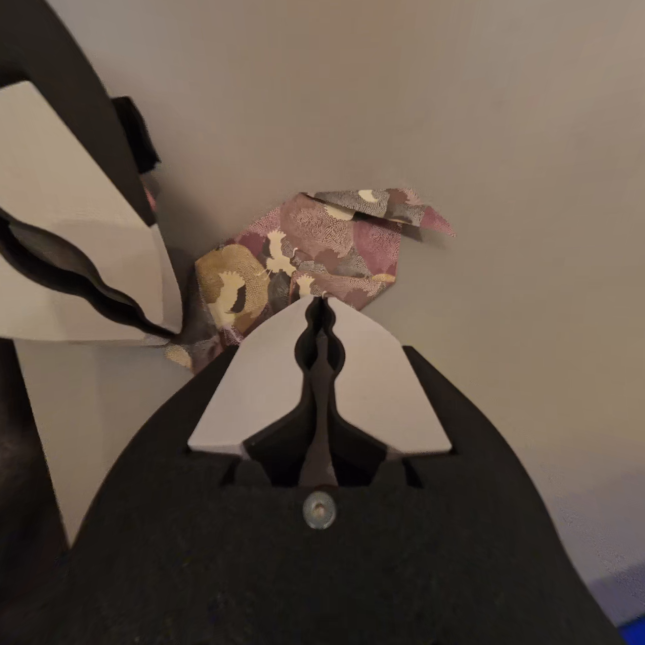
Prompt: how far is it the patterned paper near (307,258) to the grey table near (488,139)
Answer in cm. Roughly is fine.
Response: 13

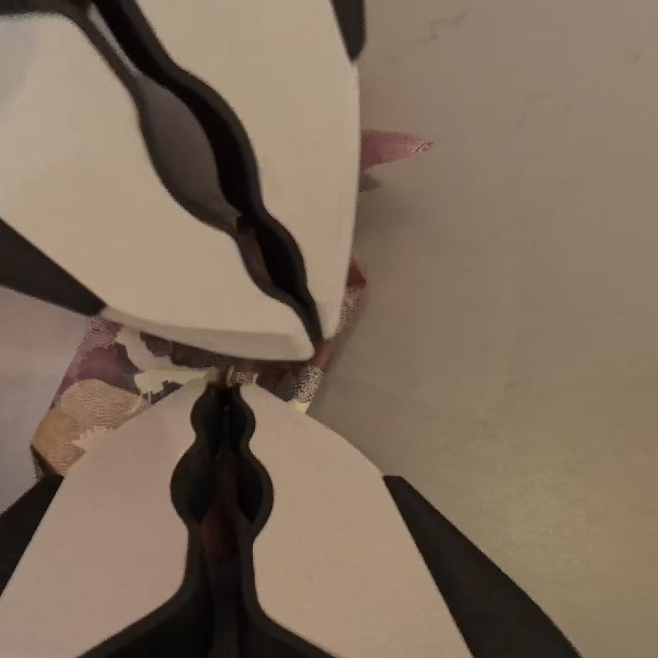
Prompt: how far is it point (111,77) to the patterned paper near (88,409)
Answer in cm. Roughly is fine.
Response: 9

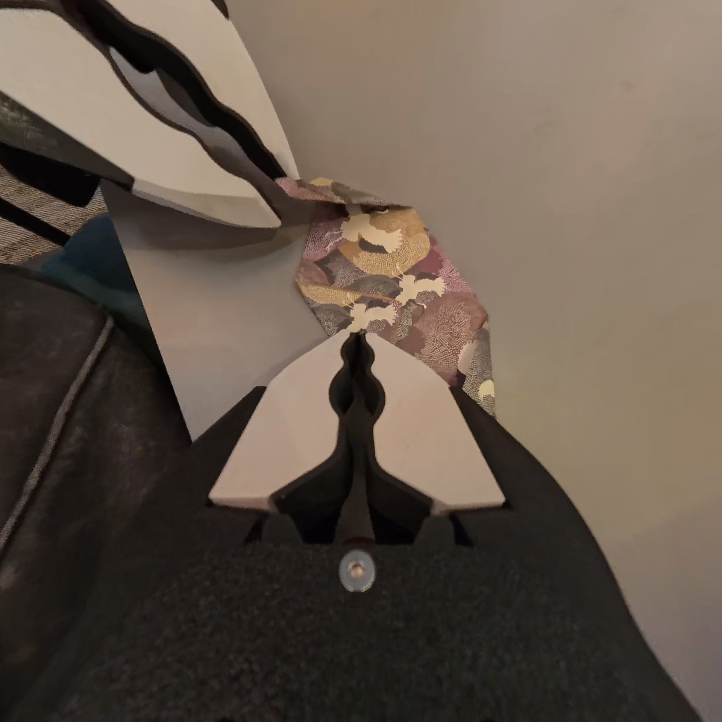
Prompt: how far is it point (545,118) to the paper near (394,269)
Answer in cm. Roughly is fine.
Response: 12

